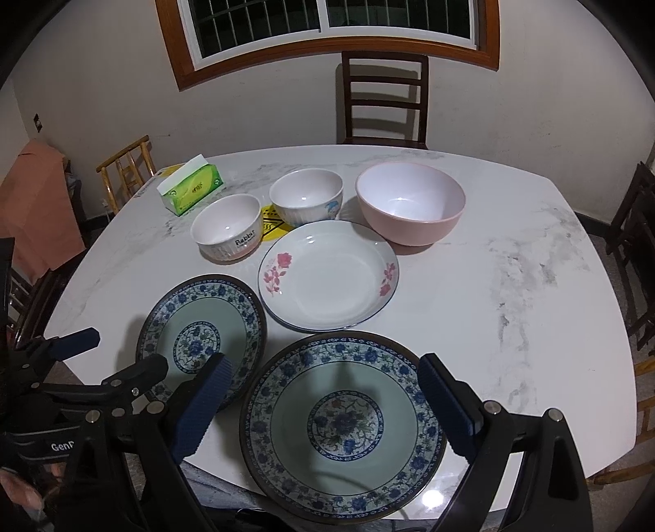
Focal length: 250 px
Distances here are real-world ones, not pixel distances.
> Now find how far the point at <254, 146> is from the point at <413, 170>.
Approximately 42.9 inches.
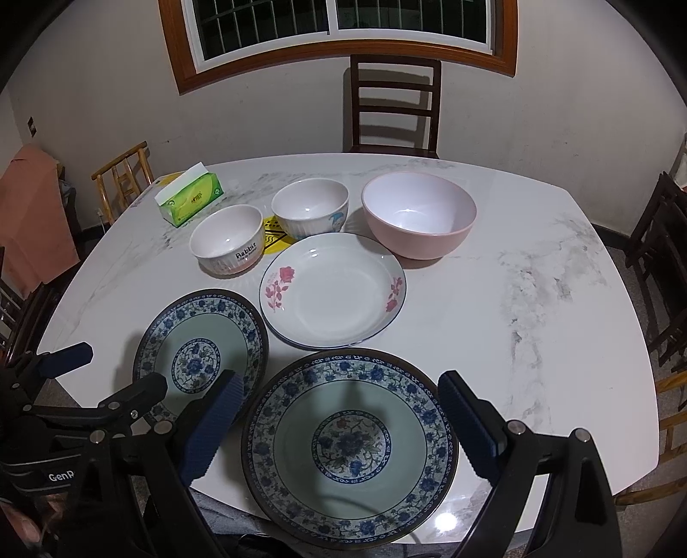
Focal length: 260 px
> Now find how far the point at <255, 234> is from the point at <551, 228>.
Approximately 21.1 inches.
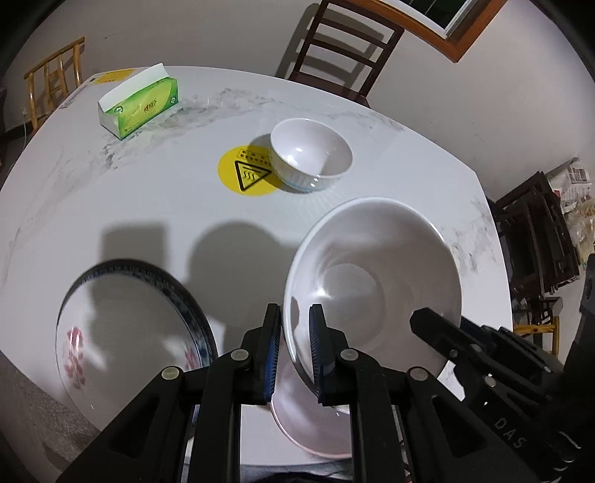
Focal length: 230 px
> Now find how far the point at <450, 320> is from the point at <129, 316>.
Approximately 11.2 inches.
